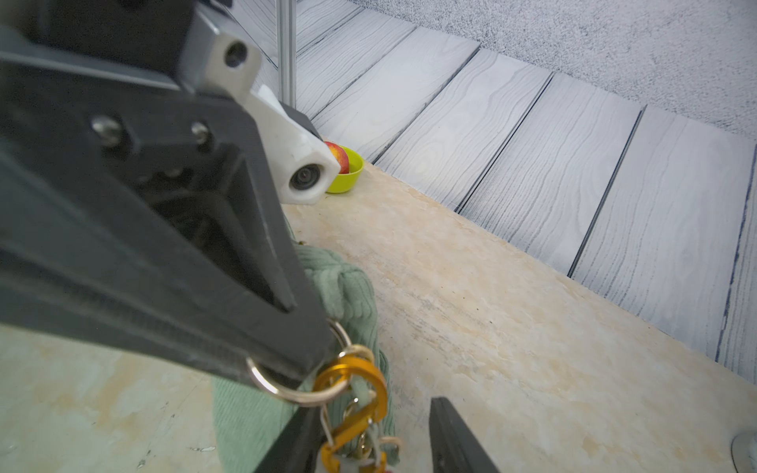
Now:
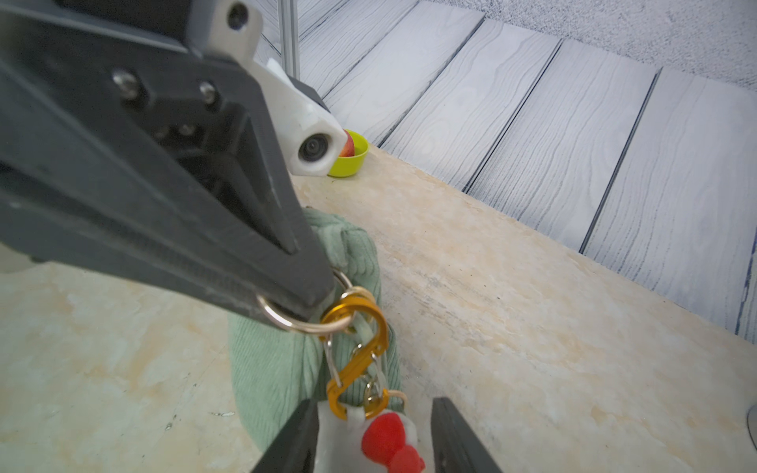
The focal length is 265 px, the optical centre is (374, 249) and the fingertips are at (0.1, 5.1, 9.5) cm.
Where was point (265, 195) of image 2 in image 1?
[258, 241]
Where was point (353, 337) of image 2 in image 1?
[348, 393]
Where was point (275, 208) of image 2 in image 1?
[269, 257]
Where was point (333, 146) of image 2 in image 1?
[326, 175]
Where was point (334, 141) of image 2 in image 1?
[326, 171]
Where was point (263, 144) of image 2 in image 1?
[258, 187]
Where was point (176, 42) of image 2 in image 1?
[166, 78]
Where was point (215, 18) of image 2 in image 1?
[211, 56]
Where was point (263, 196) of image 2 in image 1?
[255, 242]
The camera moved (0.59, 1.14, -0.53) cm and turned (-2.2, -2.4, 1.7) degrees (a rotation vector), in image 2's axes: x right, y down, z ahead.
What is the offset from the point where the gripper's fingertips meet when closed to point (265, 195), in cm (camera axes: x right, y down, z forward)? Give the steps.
Match in image 1: (258, 241)
Lens distortion: small
With the camera's turn undone = (258, 241) rotated by (2.2, 2.4, -1.7) degrees = (270, 234)
Shift in y = 234 - 195 = 39 px
Pixels from centre = 234 - 249 = -15 px
Depth = (focal length * move down - pixels from centre * move ahead) / shift = (265 * 1.14 - (-15) * (-0.53)) / 39 = (302.1 - 7.95) / 39 = 294.15 / 39 = 7.5 cm
Right of the camera = (x - centre x) * depth / focal length = (265 - 374) * 7.5 / 265 = -3.1 cm
Down from the camera = (y - centre y) * depth / focal length = (195 - 249) * 7.5 / 265 = -1.5 cm
From the fingertips = (right, down, depth) - fingertips = (-3.1, -1.5, 7.5) - (0.1, 5.1, 9.5) = (-3.2, -6.6, -2.0) cm
Between the fingers? no
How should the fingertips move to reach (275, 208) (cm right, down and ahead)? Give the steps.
Match in image 1: (269, 257)
Lens distortion: small, but non-square pixels can throw off triangulation
Estimated depth ~ 8.2 cm
Right of the camera = (x - centre x) * depth / focal length = (275 - 374) * 8.2 / 265 = -3.1 cm
Down from the camera = (y - centre y) * depth / focal length = (208 - 249) * 8.2 / 265 = -1.3 cm
From the fingertips = (right, down, depth) - fingertips = (-3.1, -1.3, 8.2) - (0.1, 5.1, 9.5) = (-3.2, -6.4, -1.3) cm
Between the fingers? no
